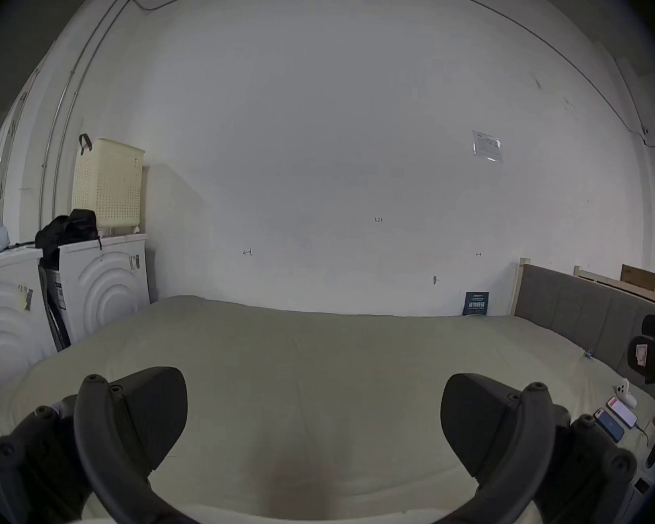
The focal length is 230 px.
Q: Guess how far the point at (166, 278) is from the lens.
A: 110.7 cm.
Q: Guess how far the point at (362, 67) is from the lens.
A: 93.4 cm.
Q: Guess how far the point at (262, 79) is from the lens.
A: 93.8 cm.
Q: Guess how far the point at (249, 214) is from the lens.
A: 105.6 cm.
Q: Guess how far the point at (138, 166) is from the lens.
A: 90.7 cm.
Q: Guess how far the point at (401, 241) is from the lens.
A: 108.0 cm.
